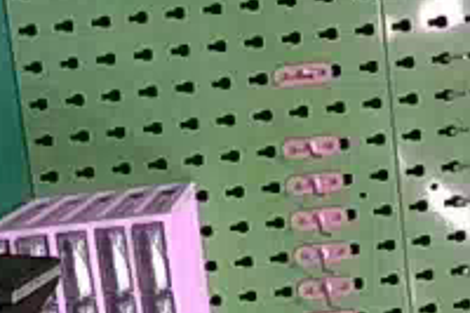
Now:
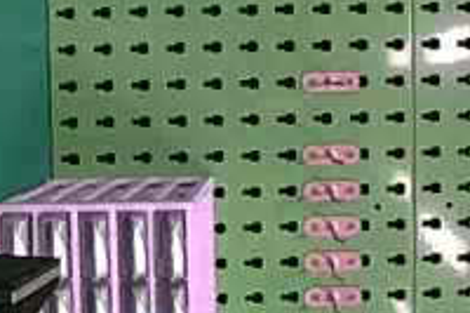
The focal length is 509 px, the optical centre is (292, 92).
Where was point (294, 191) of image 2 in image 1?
[278, 188]
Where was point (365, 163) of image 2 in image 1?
[346, 153]
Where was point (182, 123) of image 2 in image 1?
[157, 130]
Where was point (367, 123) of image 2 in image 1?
[345, 112]
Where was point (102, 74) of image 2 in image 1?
[71, 88]
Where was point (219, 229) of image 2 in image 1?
[206, 232]
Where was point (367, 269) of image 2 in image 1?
[358, 257]
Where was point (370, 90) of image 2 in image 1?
[344, 79]
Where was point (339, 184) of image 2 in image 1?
[322, 176]
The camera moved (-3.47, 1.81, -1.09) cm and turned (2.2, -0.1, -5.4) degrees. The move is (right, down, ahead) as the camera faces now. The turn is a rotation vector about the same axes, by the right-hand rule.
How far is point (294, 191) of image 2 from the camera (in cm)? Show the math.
Same point in image 1: (278, 188)
Lens distortion: small
Without the rotation = (278, 188) rotated by (-2.2, 0.1, 5.4) degrees = (269, 207)
Disparity in x = 269 − 294 = -25 px
Pixels from centre = 269 − 292 = -23 px
Depth = (focal length × move right − pixels from centre × move ahead) / disparity = (509 × (-3.47) − (-23) × (-1.09)) / (-25) = (-1766.23 − 25.07) / (-25) = -1791.3 / (-25) = 71.7 cm
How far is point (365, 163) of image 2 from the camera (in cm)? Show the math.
Same point in image 1: (346, 153)
Lens distortion: small
Without the rotation = (346, 153) rotated by (-2.2, 0.1, 5.4) degrees = (340, 178)
Disparity in x = 340 − 365 = -25 px
Pixels from centre = 340 − 292 = 48 px
Depth = (focal length × move right − pixels from centre × move ahead) / disparity = (509 × (-3.47) − 48 × (-1.09)) / (-25) = (-1766.23 − (-52.32)) / (-25) = -1713.91 / (-25) = 68.6 cm
